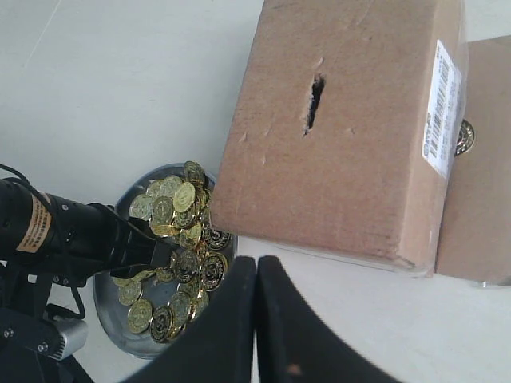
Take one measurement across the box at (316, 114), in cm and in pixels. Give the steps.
Real size ≈ 15.2 cm
Edges: (238, 100), (453, 139)
Apparent size = √((453 − 238)² + (139 − 100)²) = 219 px
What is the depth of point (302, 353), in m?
0.069
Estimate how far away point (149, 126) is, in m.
0.530
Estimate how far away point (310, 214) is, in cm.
23.7
